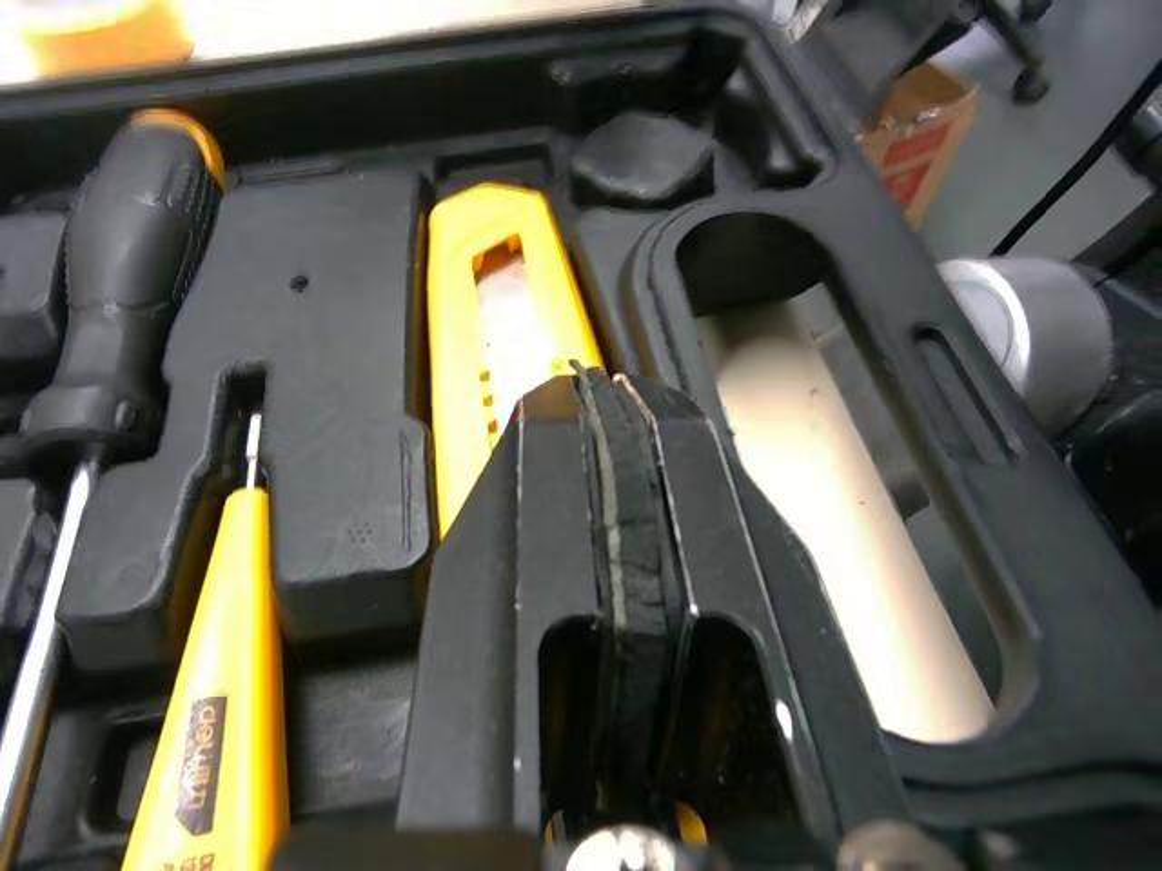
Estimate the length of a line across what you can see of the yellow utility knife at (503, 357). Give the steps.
Real size ≈ 2.8 cm
Edge pixels: (430, 360), (599, 354)
Apparent size = √((599 - 430)² + (360 - 354)²) = 169 px
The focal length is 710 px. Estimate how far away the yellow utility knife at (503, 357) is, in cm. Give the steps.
Distance from the camera = focal length · real size / apparent size = 710 · 2.8 / 169 = 11.8 cm
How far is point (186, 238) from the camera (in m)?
0.13
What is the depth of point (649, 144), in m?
0.15
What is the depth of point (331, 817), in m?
0.09
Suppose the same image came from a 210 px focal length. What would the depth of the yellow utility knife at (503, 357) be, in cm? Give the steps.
Distance from the camera = focal length · real size / apparent size = 210 · 2.8 / 169 = 3.5 cm
